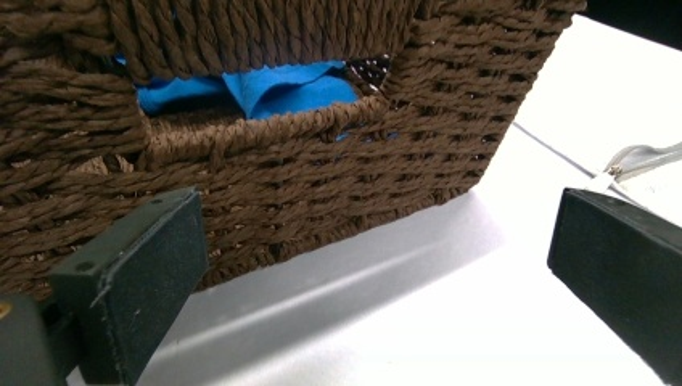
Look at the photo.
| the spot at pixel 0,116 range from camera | 7.7cm |
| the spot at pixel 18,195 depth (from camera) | 9.1cm |
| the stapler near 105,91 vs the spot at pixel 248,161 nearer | No stapler in view |
